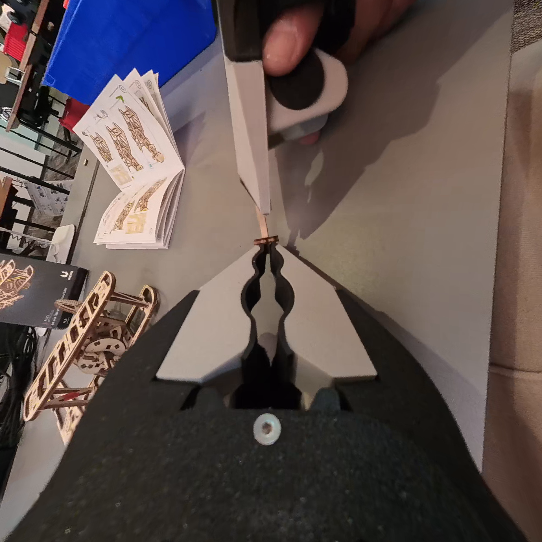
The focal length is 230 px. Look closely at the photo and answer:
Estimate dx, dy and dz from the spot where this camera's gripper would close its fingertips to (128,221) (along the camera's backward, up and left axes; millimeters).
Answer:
(-110, 43, 164)

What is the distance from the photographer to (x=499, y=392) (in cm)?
8.4

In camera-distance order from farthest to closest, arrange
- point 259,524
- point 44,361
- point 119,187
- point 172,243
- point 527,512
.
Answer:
point 44,361 → point 119,187 → point 172,243 → point 527,512 → point 259,524

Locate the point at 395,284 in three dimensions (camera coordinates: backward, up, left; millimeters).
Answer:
(-109, -7, -60)

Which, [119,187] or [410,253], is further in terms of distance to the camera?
[119,187]

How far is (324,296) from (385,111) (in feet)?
0.379

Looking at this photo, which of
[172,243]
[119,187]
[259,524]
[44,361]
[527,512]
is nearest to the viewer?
[259,524]

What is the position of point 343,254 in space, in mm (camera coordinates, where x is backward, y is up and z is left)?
(-127, 9, -40)

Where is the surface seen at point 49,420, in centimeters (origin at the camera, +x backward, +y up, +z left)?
(-33.2, -21.8, 32.3)

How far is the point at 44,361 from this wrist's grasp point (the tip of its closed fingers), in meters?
0.504

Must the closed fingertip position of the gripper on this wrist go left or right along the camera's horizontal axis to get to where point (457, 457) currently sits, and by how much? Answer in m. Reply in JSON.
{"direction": "right", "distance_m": 0.040}

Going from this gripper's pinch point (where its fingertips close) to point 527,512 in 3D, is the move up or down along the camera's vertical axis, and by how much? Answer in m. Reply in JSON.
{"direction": "down", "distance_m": 0.094}

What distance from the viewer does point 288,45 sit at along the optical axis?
95mm

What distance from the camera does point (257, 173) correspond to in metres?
0.115

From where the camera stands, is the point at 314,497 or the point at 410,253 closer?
the point at 314,497

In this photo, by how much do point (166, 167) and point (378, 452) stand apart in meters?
0.299

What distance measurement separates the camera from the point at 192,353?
7.0cm

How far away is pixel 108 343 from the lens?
0.199 m

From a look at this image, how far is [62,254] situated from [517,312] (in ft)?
2.098

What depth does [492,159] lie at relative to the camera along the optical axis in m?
0.097

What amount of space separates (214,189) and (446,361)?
20.4 centimetres

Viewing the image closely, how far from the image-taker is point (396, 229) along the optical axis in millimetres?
114

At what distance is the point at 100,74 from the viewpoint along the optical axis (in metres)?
0.321

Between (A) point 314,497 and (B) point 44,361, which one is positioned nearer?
(A) point 314,497

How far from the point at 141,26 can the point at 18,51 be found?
2952mm

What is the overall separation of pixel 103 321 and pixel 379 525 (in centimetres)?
25.3

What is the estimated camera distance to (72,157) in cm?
374.5
